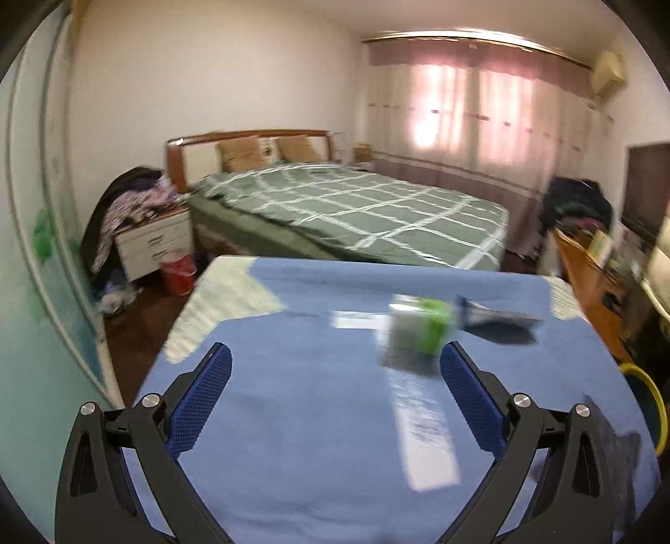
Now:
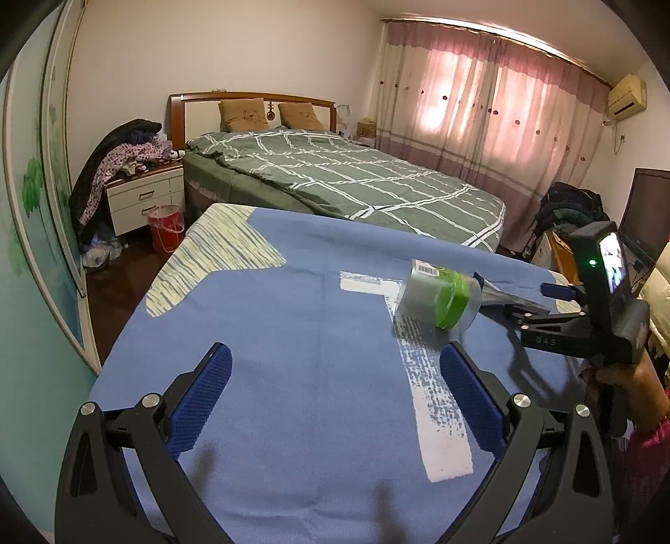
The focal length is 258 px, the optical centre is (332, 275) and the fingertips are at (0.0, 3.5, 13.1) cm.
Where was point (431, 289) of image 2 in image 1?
[412, 322]
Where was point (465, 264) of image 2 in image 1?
[452, 288]
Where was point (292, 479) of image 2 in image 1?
[290, 489]
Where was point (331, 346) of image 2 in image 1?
[324, 378]
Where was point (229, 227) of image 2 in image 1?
[233, 278]
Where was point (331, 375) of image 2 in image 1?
[325, 404]
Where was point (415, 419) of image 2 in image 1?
[400, 438]
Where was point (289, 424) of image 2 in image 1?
[287, 444]
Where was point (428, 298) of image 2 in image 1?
[410, 329]
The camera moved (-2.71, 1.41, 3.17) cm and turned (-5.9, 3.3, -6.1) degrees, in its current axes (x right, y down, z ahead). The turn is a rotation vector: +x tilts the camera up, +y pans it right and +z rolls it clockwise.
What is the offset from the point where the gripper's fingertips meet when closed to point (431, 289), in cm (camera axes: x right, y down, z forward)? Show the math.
Match in image 1: (412, 322)
Lens distortion: small
With the camera's turn undone = (412, 322) rotated by (5.9, -3.3, 6.1) degrees = (391, 302)
Shift in x = 391 - 431 = -40 px
Pixels from centre = 391 - 332 = 59 px
Depth = (focal length * move right - pixels from centre * move ahead) / shift = (258 * (-2.71) - 59 * 3.17) / (-40) = (-699.18 - 187.03) / (-40) = -886.21 / (-40) = 22.2 cm
Right of the camera ~ 9.0 cm
Down from the camera ~ 1.2 cm
Offset = (right, down, depth) - fingertips = (9.0, 1.2, 22.2) - (0.0, 3.5, 13.1) = (9.0, -2.3, 9.1) cm
If I closed now, would that point be between the fingertips? no
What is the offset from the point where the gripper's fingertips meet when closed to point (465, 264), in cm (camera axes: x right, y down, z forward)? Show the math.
Match in image 1: (452, 288)
Lens distortion: too large to triangulate
Estimated depth ~ 31.2 cm
Right of the camera ~ 17.8 cm
Down from the camera ~ -1.6 cm
Offset = (right, down, depth) - fingertips = (17.8, -1.6, 31.2) - (0.0, 3.5, 13.1) = (17.8, -5.1, 18.1) cm
If I closed now, would that point be between the fingertips? no
